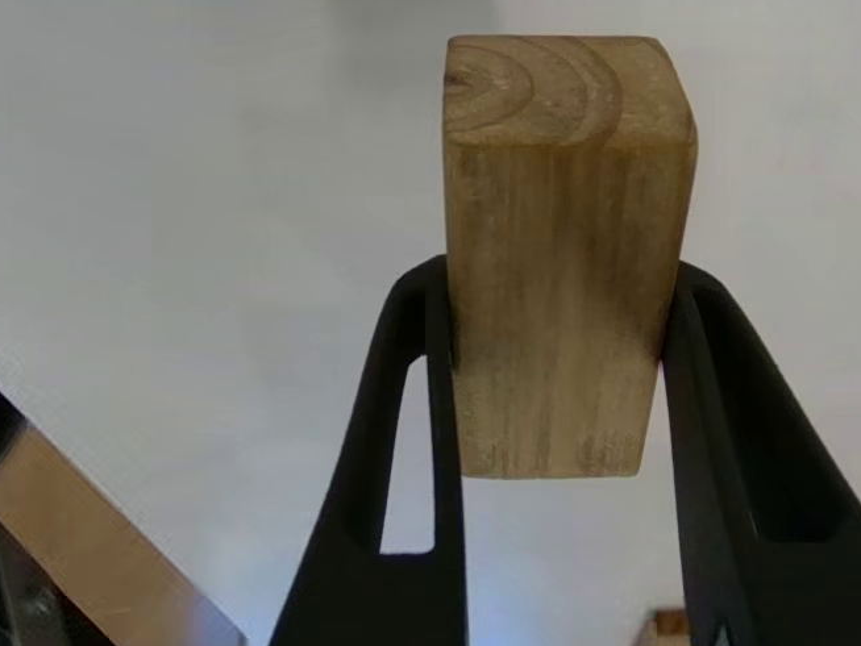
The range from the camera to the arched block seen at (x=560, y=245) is 10cm.
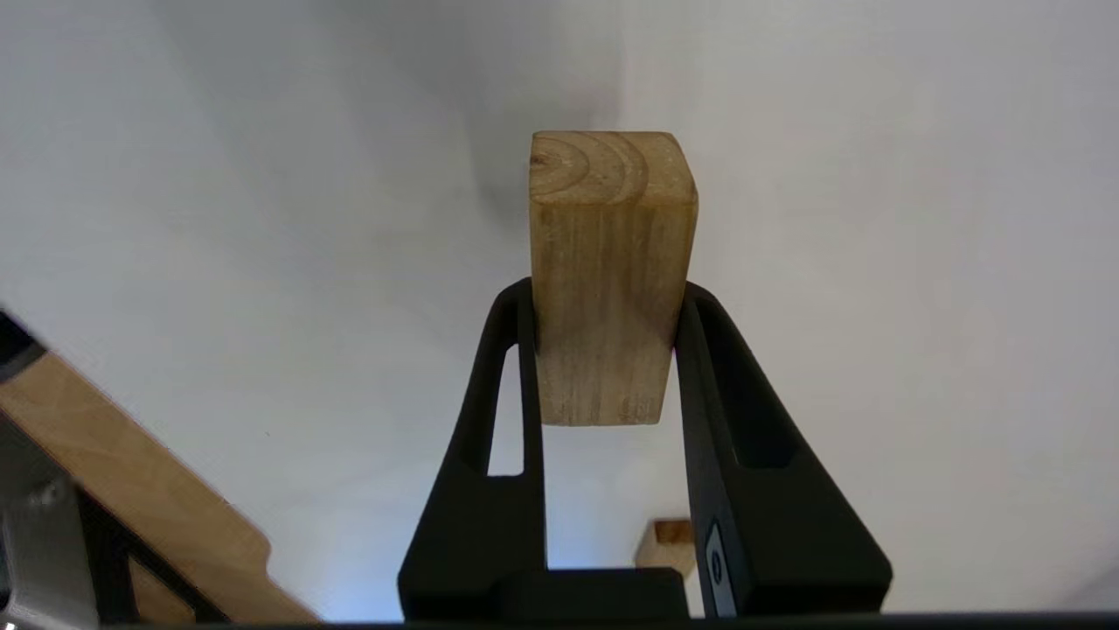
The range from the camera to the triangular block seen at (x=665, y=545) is 31cm.
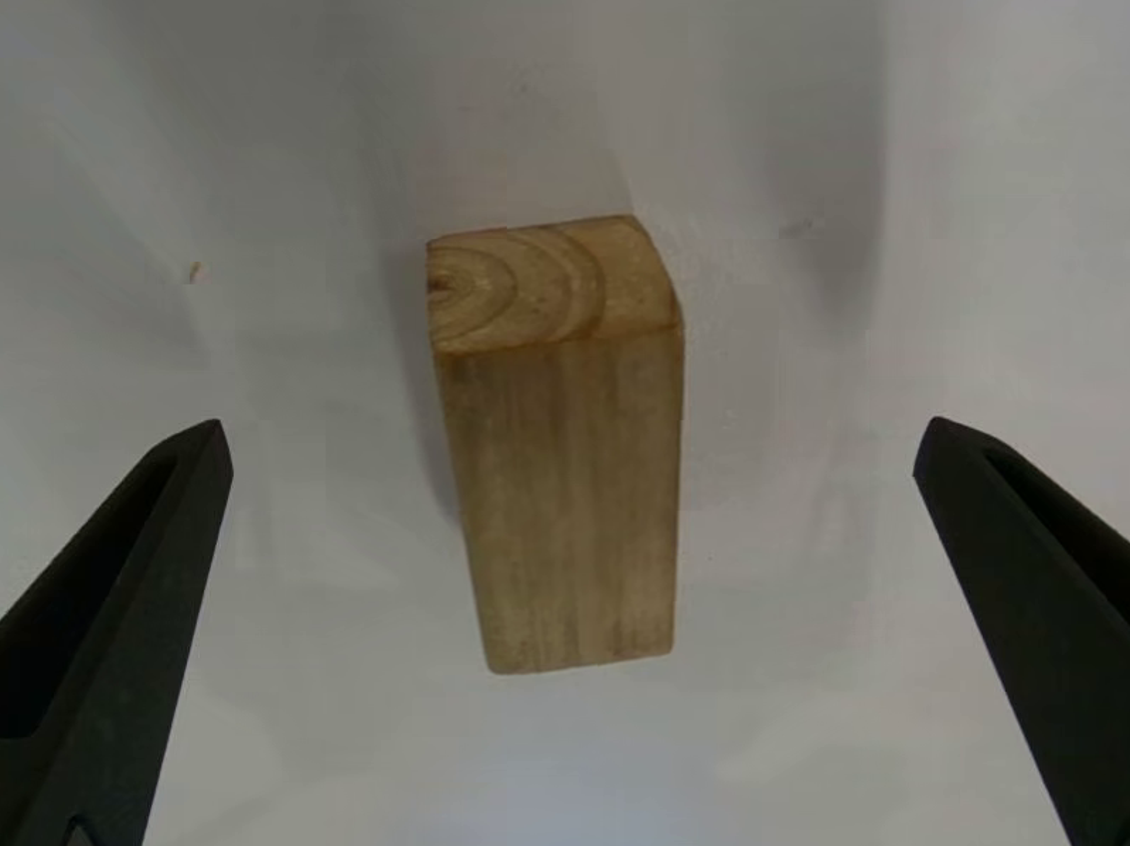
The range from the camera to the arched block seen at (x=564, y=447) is 11cm.
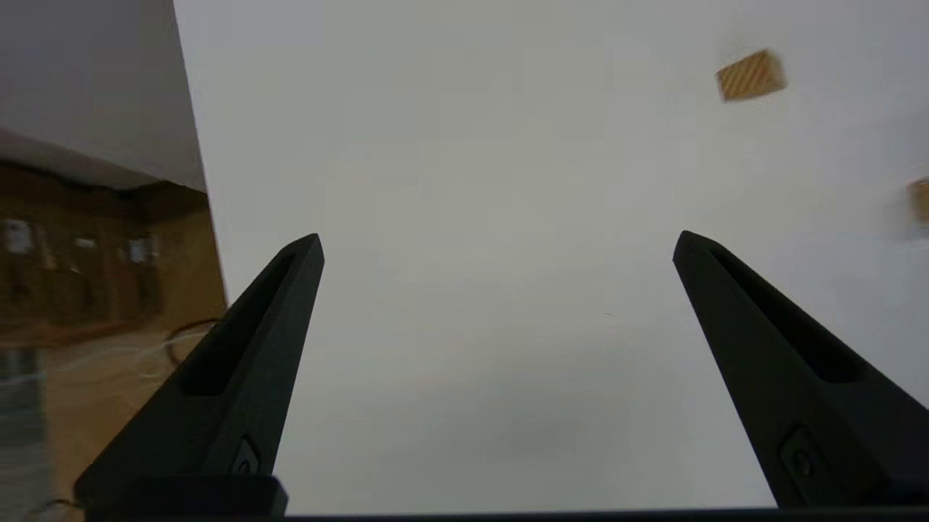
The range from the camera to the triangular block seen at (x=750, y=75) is 35cm.
